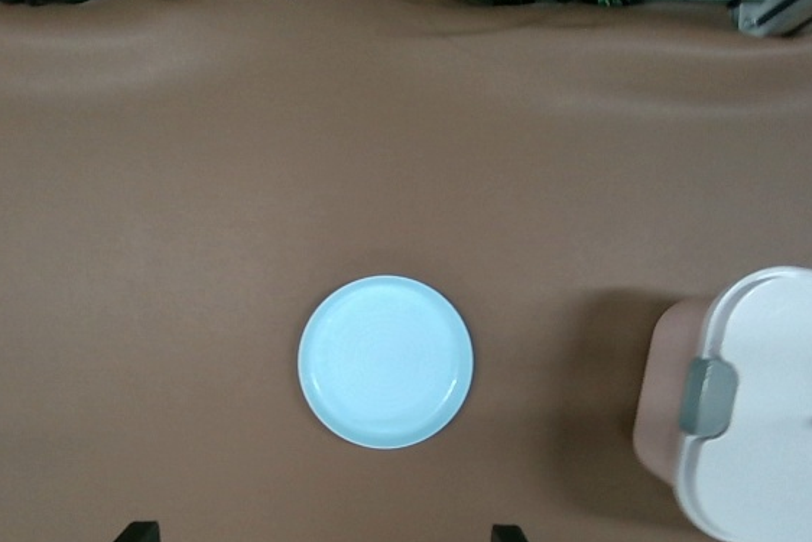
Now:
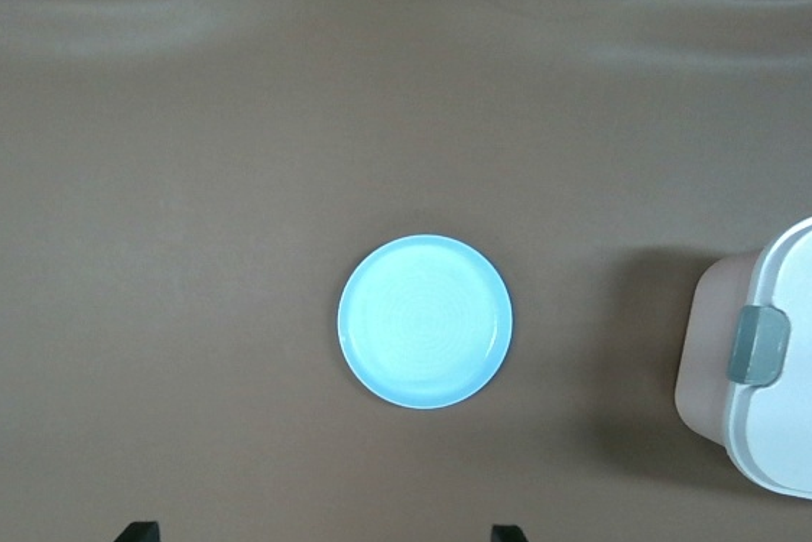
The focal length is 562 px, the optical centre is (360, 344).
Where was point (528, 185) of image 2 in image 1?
[489, 226]
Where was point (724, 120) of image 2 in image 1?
[681, 165]
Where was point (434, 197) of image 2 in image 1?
[396, 237]
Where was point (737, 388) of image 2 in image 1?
[687, 438]
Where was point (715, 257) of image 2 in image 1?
[673, 300]
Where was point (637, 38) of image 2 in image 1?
[597, 83]
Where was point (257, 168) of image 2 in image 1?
[219, 206]
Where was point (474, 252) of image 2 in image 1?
[435, 293]
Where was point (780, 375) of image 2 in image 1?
[728, 427]
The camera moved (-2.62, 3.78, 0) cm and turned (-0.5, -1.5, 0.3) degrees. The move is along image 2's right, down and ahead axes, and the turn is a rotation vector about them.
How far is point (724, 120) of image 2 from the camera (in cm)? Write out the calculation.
Match in image 1: (681, 165)
Lens distortion: small
Without the rotation = (681, 165) rotated by (0.5, 1.5, -0.3) degrees = (701, 155)
Parallax in y = 155 - 120 = 35 px
Pixels from centre = 155 - 344 = -189 px
Depth = (focal length · move down - pixels from centre · move ahead) / parallax = (562 · 3.78 - (-189) · 0) / 35 = (2124.36 - 0) / 35 = 2124.36 / 35 = 60.7 cm
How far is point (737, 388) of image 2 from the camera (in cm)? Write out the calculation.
Match in image 1: (687, 438)
Lens distortion: small
Without the rotation = (687, 438) rotated by (0.5, 1.5, -0.3) degrees = (707, 433)
Parallax in y = 433 - 388 = 45 px
Pixels from centre = 433 - 344 = 89 px
Depth = (focal length · move down - pixels from centre · move ahead) / parallax = (562 · 3.78 - 89 · 0) / 45 = (2124.36 - 0) / 45 = 2124.36 / 45 = 47.2 cm
